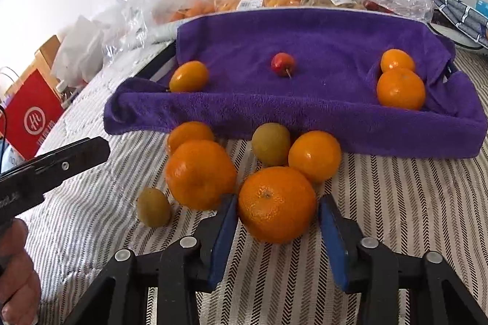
### For this image, determine the depth of the small red fruit. I need it in centimeters. Digits only.
20.2

### Please tell me the depth of the purple towel-lined tray as seen from the camera. I need it in centimeters. Digits only.
13.8

### Could a parallel gripper set to 1cm close around the small red fruit? (yes/no)
no

### What's the distance between the purple towel-lined tray at (347, 131) and the small red fruit at (283, 64)? I need it in centimeters. Digits only.
10.0

